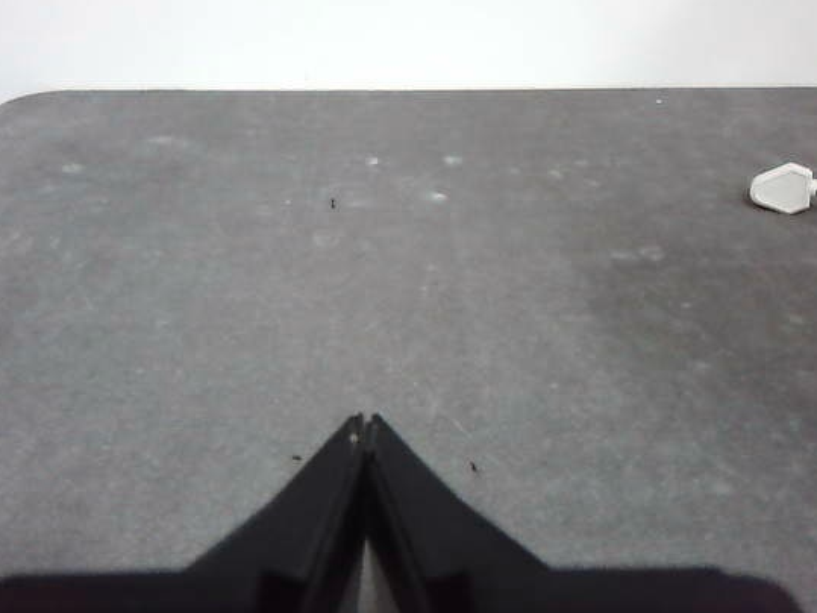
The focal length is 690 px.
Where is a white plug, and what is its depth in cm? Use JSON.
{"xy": [785, 188], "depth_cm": 46.1}
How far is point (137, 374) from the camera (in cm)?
32.7
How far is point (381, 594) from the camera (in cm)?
10.8
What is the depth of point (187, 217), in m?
0.464
